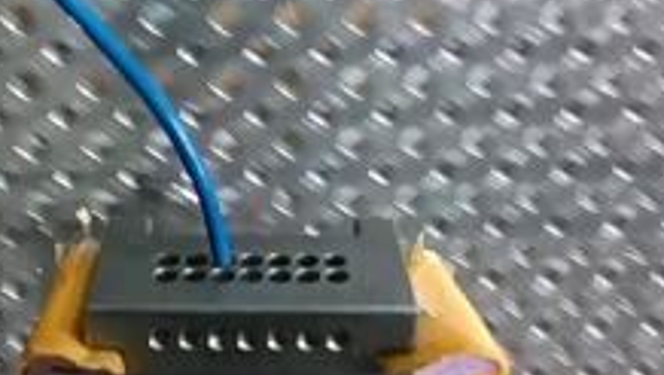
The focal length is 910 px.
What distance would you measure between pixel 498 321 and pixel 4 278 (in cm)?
17.0

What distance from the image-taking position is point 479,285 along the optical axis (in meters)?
0.323

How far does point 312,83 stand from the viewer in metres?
0.281

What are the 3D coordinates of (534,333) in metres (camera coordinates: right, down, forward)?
(0.071, 0.051, 0.336)

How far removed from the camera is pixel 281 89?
0.920 ft

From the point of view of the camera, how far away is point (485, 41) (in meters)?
0.285

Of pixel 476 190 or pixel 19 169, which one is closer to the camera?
pixel 19 169

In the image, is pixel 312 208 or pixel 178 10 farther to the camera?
pixel 312 208

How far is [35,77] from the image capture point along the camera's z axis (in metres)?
0.268

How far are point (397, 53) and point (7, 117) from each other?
0.121 m

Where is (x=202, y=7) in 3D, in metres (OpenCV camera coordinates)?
(-0.038, -0.053, 0.265)

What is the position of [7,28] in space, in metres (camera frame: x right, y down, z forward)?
(-0.094, -0.046, 0.257)

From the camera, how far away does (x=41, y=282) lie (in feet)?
0.969

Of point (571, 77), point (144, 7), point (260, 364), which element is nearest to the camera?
point (260, 364)

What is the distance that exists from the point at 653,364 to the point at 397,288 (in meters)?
0.260

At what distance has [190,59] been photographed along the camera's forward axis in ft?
0.893

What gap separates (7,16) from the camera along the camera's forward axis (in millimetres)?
257

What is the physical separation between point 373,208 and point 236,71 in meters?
0.066

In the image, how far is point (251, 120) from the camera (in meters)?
0.283

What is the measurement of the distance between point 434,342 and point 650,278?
0.771 ft

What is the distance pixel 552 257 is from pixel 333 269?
0.215 metres

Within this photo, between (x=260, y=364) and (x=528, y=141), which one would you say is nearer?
(x=260, y=364)

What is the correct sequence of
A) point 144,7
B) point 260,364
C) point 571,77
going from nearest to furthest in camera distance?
point 260,364, point 144,7, point 571,77
